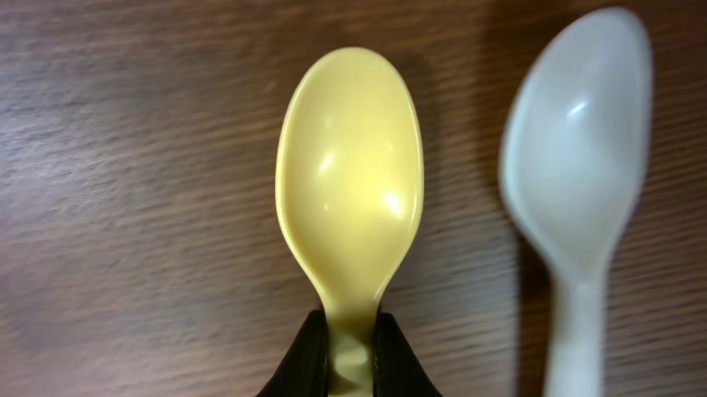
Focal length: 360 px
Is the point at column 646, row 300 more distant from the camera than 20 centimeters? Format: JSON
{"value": false}
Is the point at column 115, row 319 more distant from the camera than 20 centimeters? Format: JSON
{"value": false}
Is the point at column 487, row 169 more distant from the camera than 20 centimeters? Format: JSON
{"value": false}
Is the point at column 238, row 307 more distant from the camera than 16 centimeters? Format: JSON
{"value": false}
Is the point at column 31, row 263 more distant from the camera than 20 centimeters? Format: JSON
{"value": false}
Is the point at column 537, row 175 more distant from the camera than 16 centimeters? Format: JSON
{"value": false}
